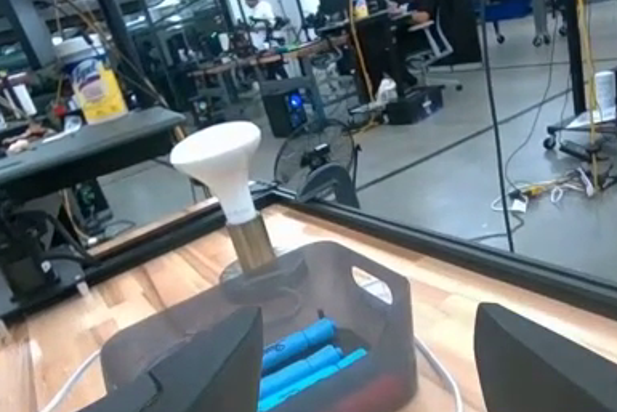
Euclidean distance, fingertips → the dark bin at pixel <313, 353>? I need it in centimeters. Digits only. 32
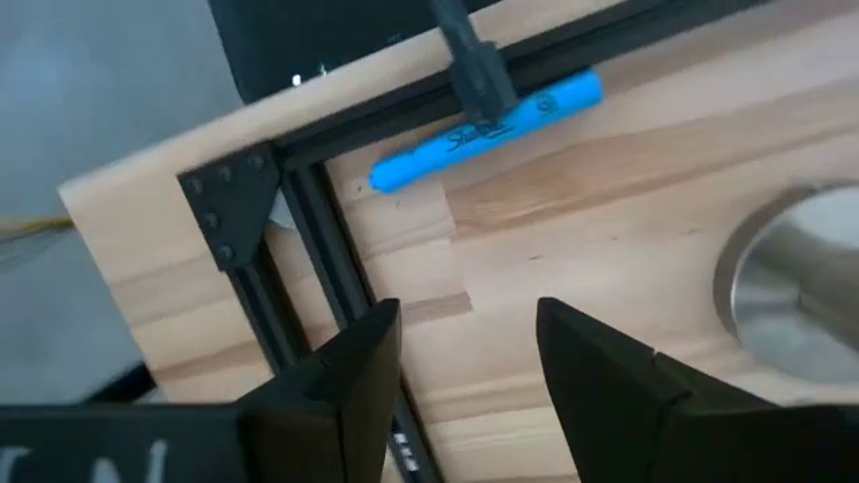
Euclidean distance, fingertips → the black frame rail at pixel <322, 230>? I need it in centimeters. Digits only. 15
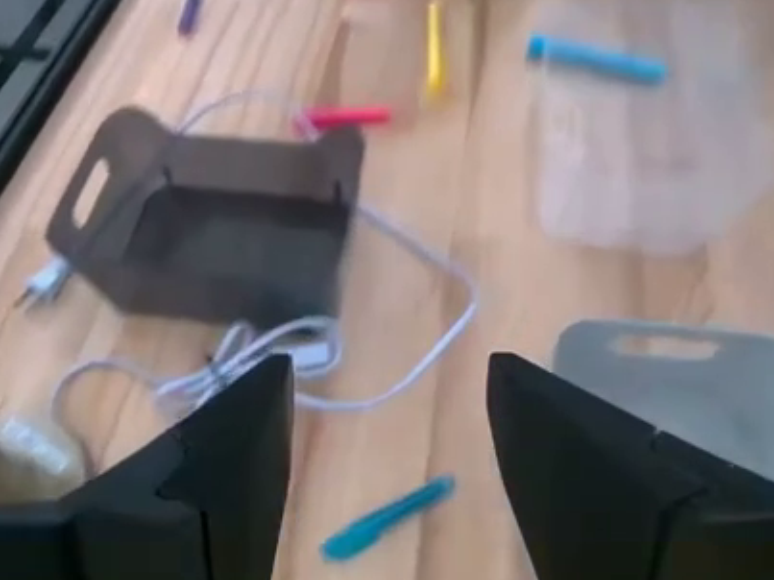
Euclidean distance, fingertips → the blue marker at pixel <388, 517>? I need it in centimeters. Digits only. 29
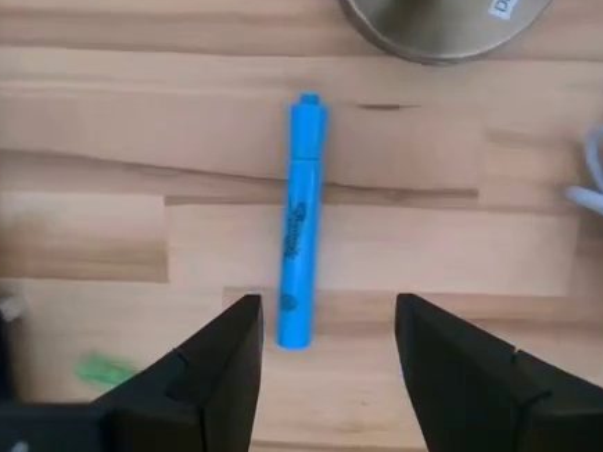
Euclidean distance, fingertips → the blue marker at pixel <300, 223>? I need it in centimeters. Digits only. 10
